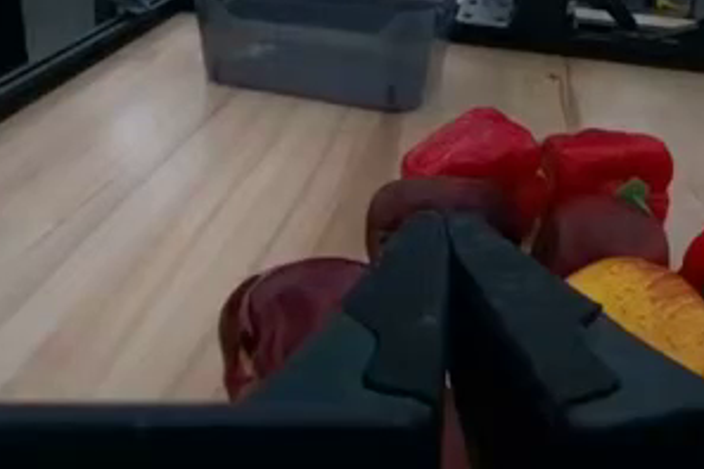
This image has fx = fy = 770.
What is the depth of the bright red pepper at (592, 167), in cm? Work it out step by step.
True size: about 6.8 cm
Opposite edges: (543, 160), (672, 179)
Apparent size = sqrt((672 - 543)^2 + (179 - 160)^2) = 130 px
Distance = focal length * true size / apparent size = 770 * 6.8 / 130 = 40.3 cm
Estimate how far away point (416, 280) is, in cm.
8.2
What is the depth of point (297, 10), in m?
0.567
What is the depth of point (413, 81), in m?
0.564
